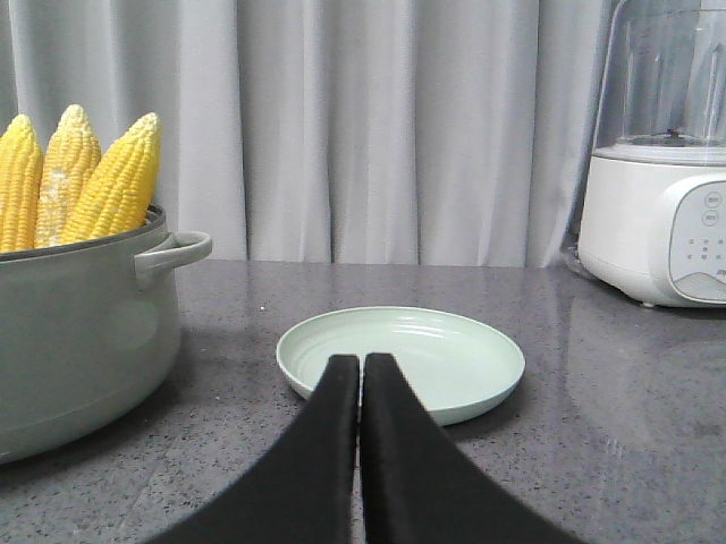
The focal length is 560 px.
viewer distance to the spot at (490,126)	30.8 inches
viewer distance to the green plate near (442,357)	19.2 inches
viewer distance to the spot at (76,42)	30.5 inches
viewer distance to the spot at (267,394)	17.3 inches
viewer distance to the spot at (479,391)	16.7 inches
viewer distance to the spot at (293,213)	32.5 inches
